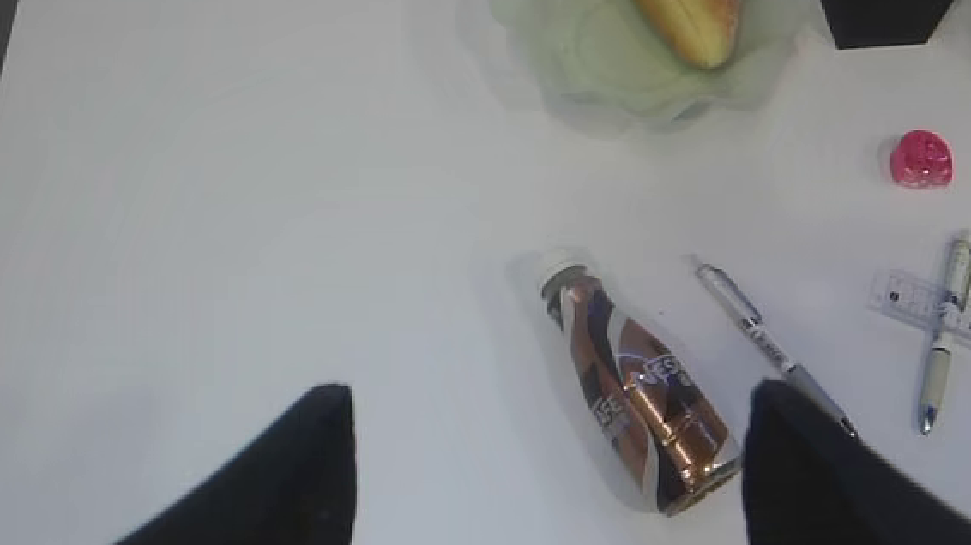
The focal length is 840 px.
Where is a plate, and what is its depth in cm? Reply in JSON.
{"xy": [565, 7], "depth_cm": 64.8}
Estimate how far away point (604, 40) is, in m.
0.639
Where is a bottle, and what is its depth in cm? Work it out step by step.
Location: (673, 441)
Edges: (587, 400), (667, 350)
Size in the image = sqrt((667 - 587)**2 + (400 - 350)**2) = 94 px
Actual size ~ 5.3 cm
Depth = focal length * actual size / size in the image = 840 * 5.3 / 94 = 47.4 cm
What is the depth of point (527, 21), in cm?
61.8
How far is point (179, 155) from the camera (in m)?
0.588
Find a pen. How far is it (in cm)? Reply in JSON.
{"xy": [963, 257], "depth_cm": 54.6}
